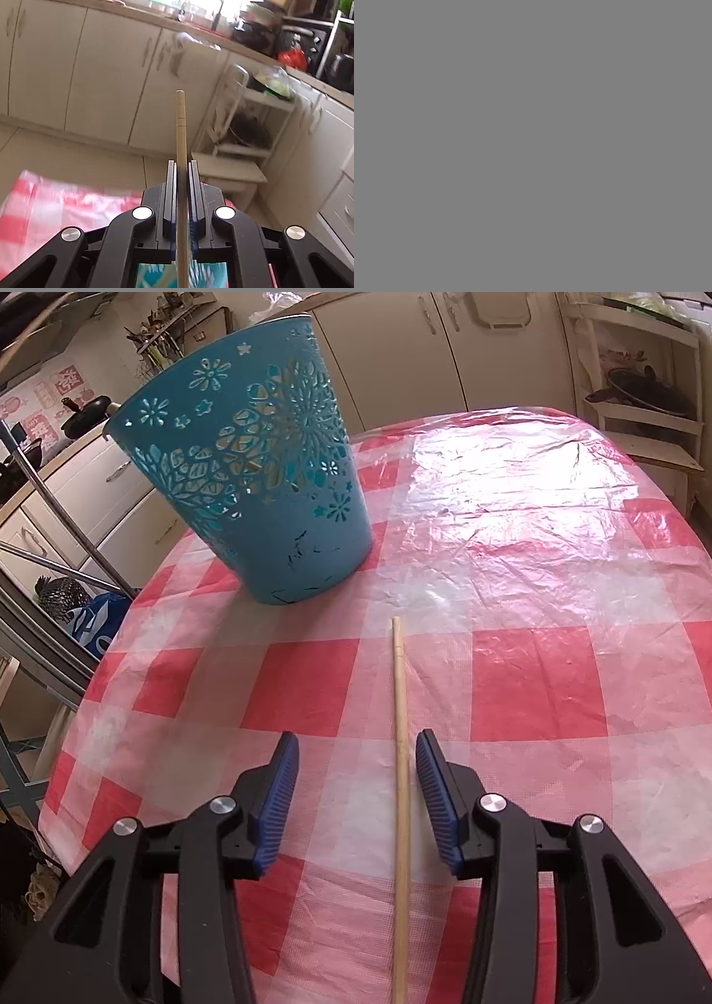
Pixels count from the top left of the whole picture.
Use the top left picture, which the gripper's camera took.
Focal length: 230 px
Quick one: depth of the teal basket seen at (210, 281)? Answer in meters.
0.216m
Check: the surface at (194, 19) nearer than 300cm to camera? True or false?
True
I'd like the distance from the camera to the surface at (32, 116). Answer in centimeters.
109.5cm
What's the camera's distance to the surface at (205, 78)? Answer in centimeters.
104.4cm
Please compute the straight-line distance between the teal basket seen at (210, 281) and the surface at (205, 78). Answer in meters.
0.952m
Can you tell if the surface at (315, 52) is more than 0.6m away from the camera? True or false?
True
